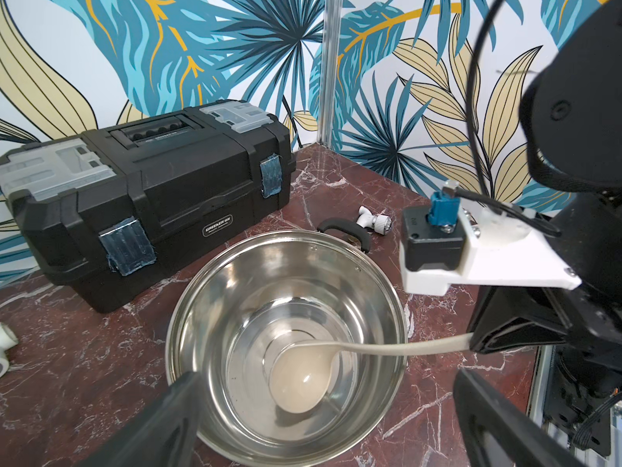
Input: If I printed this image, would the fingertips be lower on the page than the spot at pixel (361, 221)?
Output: Yes.
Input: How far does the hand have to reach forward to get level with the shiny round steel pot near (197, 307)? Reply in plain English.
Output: Looking down the gripper's axis, the fingertips are behind the shiny round steel pot near (197, 307) by 17.8 cm.
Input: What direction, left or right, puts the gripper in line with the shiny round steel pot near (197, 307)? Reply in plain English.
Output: Measured against the claw, the shiny round steel pot near (197, 307) lies left.
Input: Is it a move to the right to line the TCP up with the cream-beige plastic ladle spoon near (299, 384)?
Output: No
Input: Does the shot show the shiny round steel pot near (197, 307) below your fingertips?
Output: No.
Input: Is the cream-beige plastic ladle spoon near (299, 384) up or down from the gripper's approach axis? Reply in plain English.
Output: In the end effector's frame, the vertical direction toward the cream-beige plastic ladle spoon near (299, 384) is down.
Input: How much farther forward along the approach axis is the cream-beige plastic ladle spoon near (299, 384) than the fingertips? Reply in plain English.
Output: The along-axis distance from the fingertips to the cream-beige plastic ladle spoon near (299, 384) works out to 14.7 cm.
